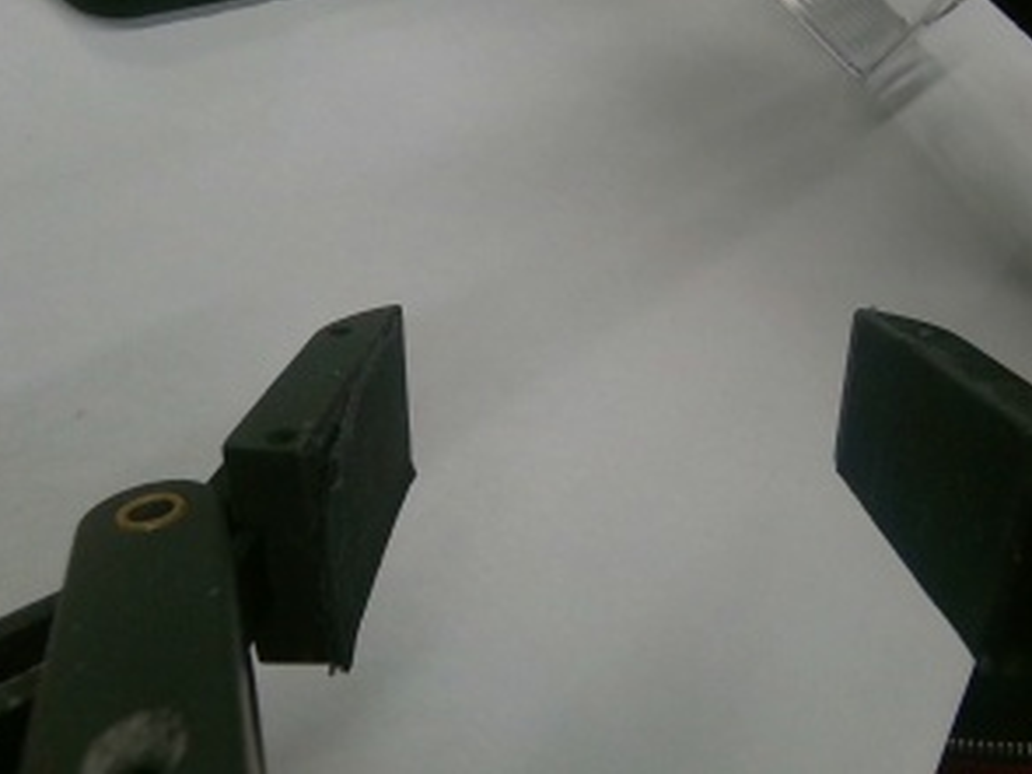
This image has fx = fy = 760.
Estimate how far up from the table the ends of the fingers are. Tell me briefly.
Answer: I'd estimate 7.1 cm.
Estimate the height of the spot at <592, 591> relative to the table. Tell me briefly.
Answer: It's 0.0 cm up.
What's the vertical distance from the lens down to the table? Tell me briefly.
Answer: The camera is at 15.4 cm.
